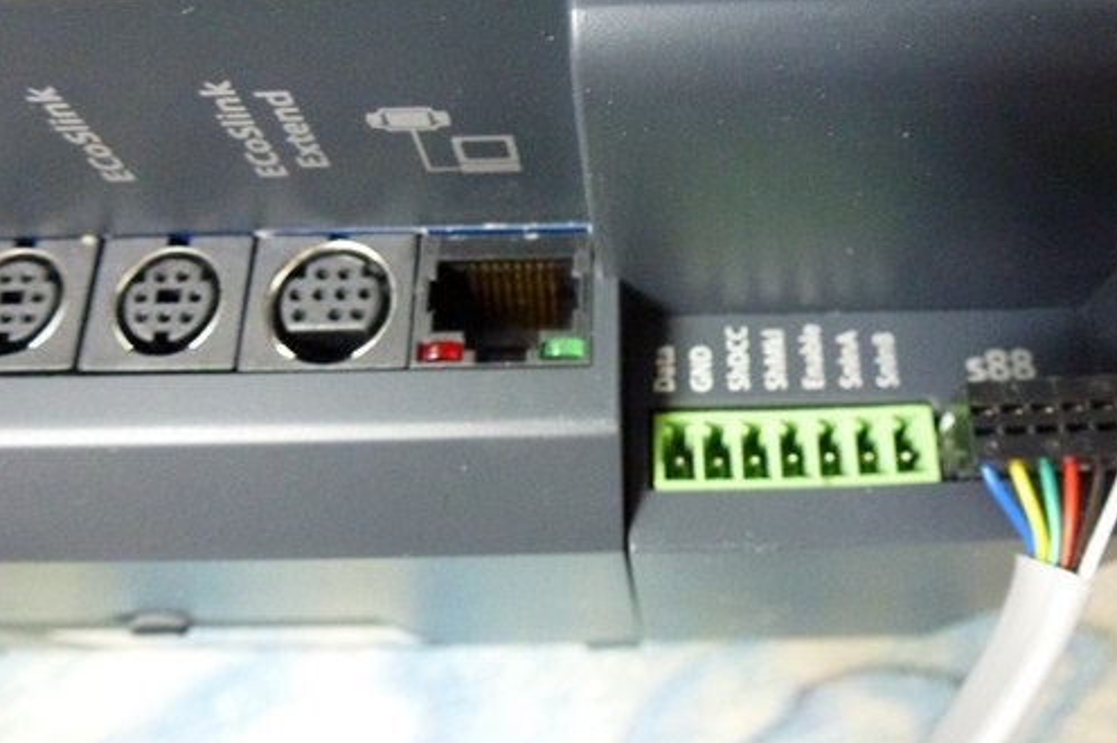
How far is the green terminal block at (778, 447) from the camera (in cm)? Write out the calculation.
Edge pixels: (651, 452), (938, 443)
Physical size ≈ 2.7 cm
Apparent size = √((938 - 651)² + (452 - 443)²) = 287 px
Focal length ≈ 940 px
Distance = focal length × physical size / apparent size = 940 × 2.7 / 287 = 8.8 cm
